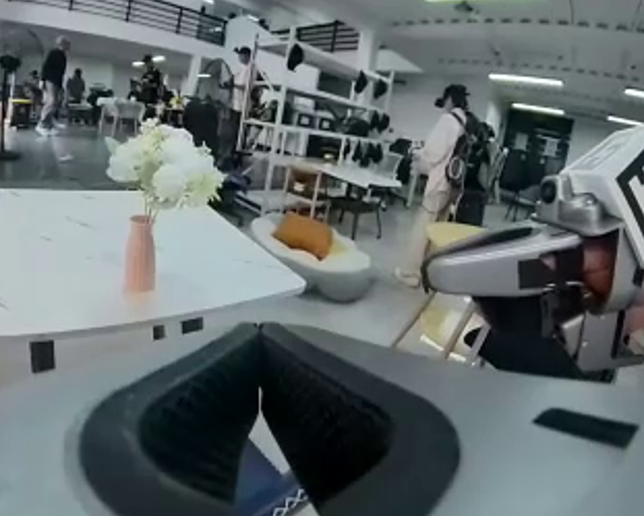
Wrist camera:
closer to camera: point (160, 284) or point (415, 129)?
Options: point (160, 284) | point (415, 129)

point (160, 284)

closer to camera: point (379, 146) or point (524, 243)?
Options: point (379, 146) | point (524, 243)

point (524, 243)

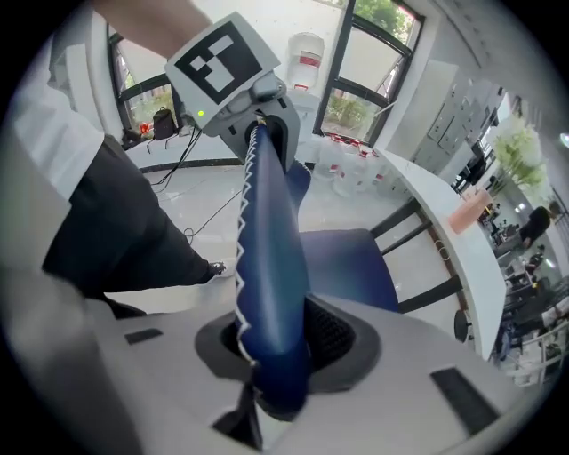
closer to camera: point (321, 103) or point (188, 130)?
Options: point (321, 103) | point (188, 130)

point (188, 130)

